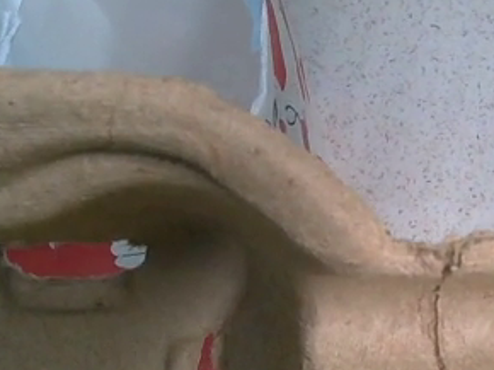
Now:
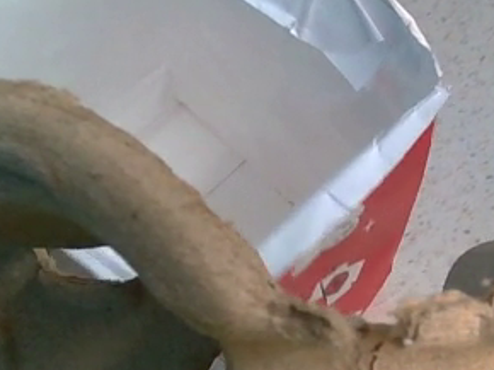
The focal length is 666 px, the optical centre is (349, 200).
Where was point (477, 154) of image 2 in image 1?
out of view
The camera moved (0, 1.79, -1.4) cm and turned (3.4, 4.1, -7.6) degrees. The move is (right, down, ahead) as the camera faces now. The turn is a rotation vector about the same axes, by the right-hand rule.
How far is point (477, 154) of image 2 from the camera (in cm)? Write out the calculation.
Match in image 1: out of view, so can't triangulate
Depth ≈ 51.7 cm
